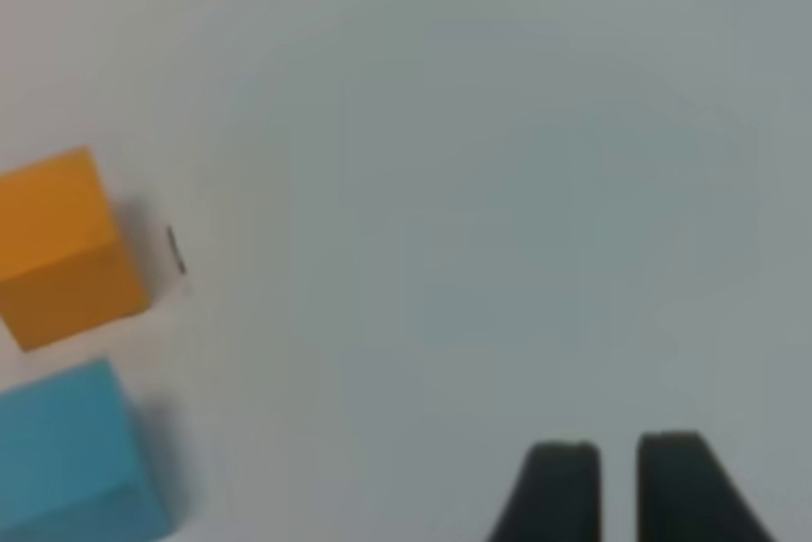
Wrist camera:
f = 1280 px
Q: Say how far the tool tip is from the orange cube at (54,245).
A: roughly 0.31 meters
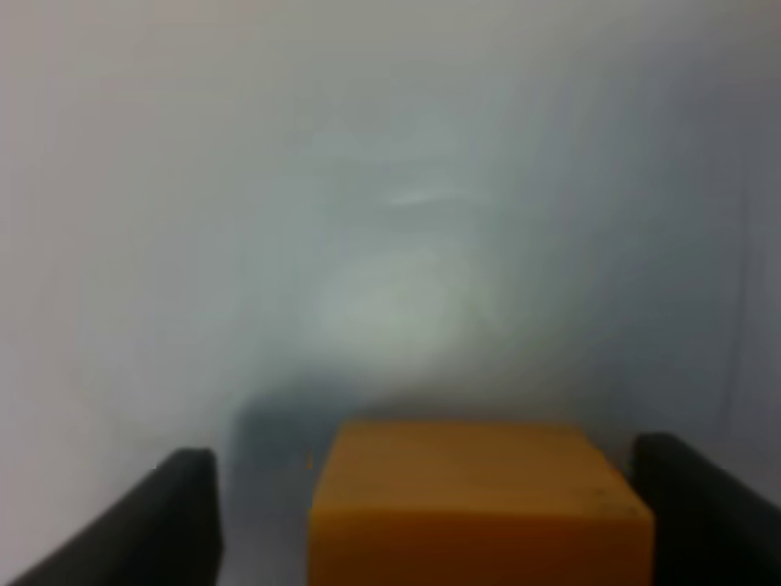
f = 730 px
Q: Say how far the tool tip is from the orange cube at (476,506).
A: roughly 0.03 meters
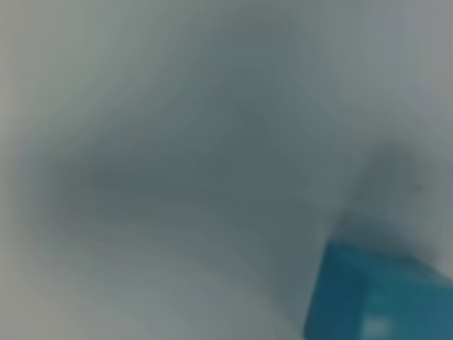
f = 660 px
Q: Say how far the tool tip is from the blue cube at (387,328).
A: roughly 0.11 meters
